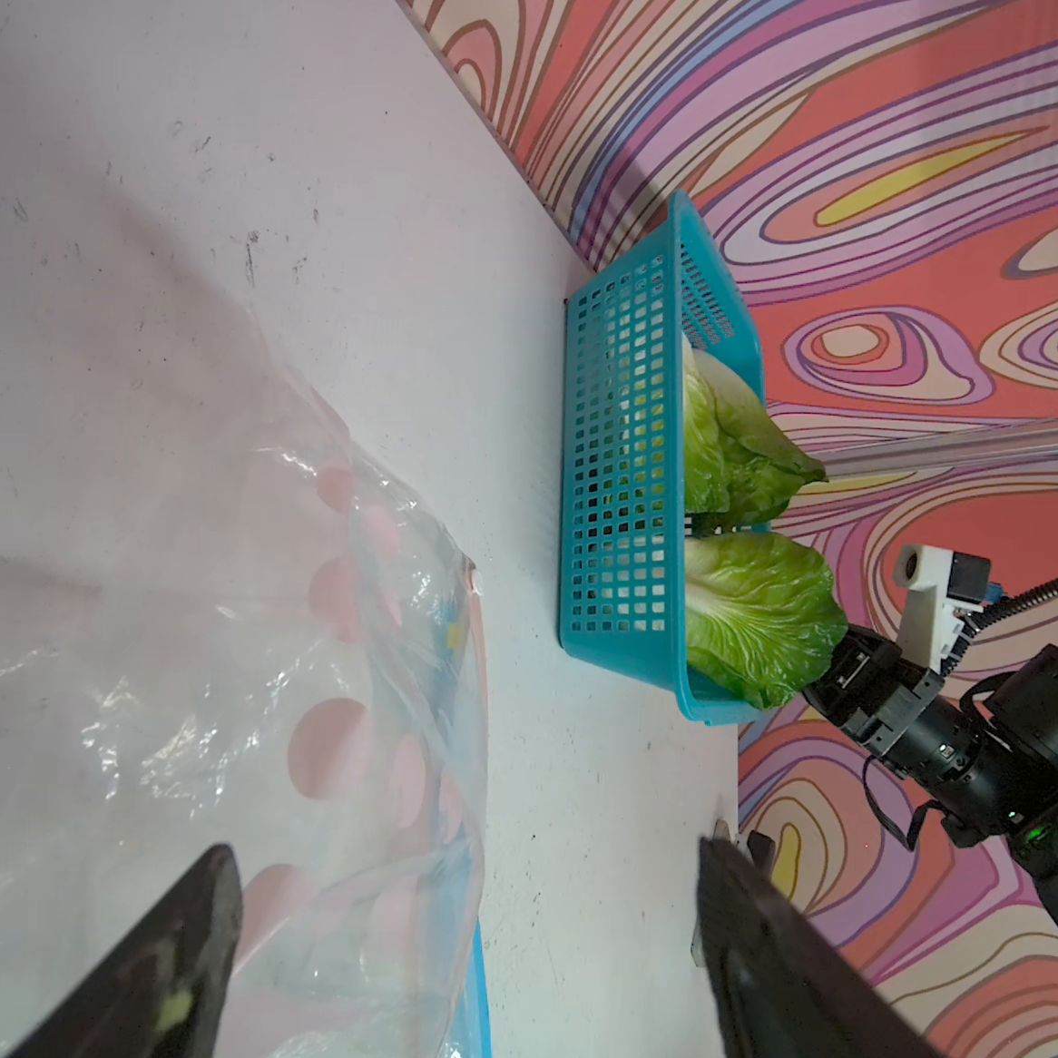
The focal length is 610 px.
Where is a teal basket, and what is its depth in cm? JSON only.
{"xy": [660, 297], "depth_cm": 43.0}
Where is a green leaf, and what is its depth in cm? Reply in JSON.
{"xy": [763, 610], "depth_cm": 45.2}
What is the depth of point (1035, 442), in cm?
75.1
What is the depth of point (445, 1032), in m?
0.33
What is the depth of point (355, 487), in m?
0.31
